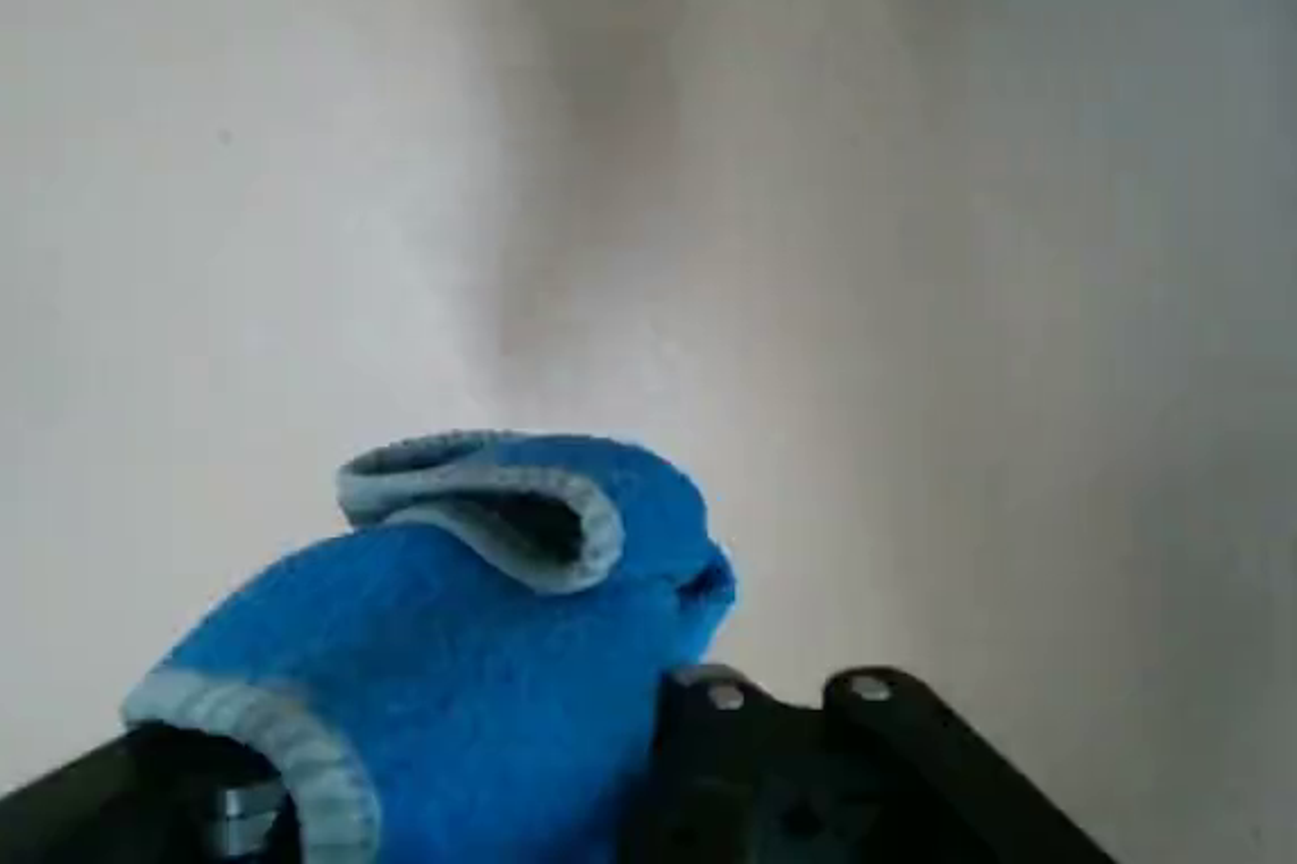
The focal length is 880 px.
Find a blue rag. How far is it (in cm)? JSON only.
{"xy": [443, 672], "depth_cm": 9.4}
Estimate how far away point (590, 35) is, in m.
0.263
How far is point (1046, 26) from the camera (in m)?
0.263
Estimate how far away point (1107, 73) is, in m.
0.268
